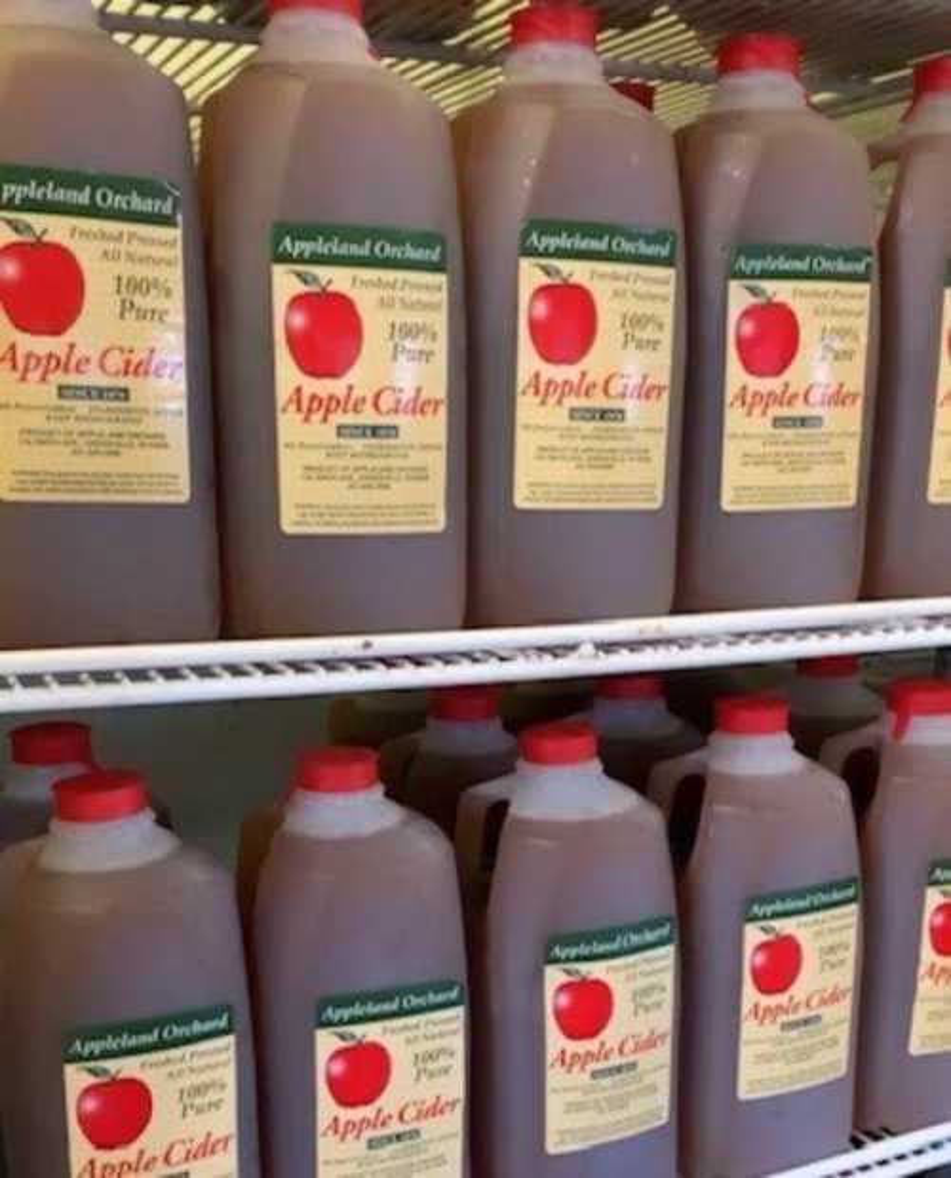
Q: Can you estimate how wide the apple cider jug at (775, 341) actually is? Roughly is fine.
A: I'd say 82 mm.
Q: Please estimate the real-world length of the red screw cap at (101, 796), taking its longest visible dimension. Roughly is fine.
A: Roughly 39 mm.
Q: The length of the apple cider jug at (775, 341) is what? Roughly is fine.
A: I'd put the apple cider jug at (775, 341) at 263 mm.
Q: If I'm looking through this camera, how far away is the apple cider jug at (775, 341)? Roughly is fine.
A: That's 943 mm.
